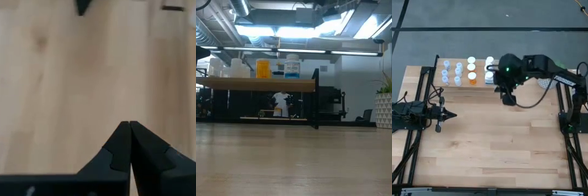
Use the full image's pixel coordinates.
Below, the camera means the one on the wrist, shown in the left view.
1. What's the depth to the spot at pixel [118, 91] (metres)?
0.45 metres
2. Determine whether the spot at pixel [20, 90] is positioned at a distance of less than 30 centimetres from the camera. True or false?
False
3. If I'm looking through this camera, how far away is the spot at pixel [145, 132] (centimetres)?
9 centimetres
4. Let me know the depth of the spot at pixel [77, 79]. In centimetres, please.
46 centimetres
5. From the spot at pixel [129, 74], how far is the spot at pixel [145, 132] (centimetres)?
37 centimetres
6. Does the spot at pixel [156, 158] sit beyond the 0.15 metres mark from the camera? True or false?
False
